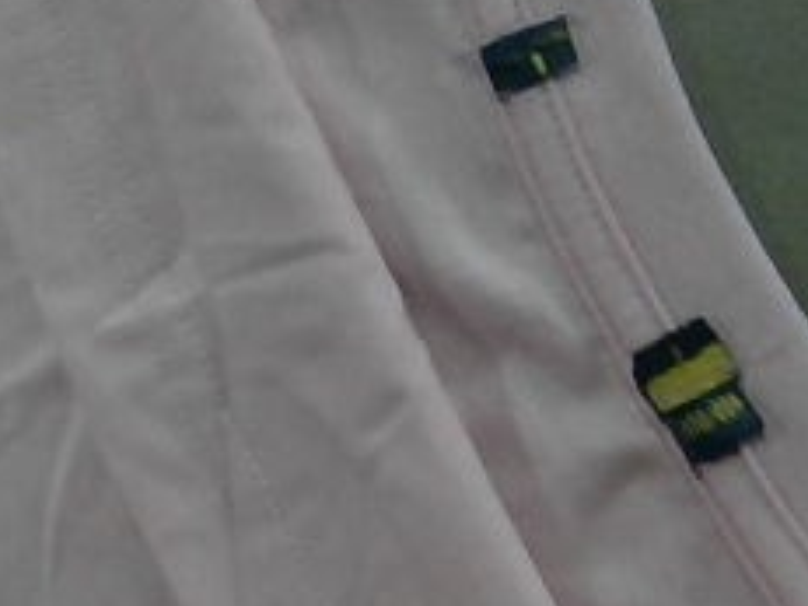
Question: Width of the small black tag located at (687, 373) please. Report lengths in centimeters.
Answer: 1.1cm

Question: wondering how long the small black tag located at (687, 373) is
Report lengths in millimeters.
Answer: 17mm

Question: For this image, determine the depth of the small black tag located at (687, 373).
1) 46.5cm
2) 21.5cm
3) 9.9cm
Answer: 2)

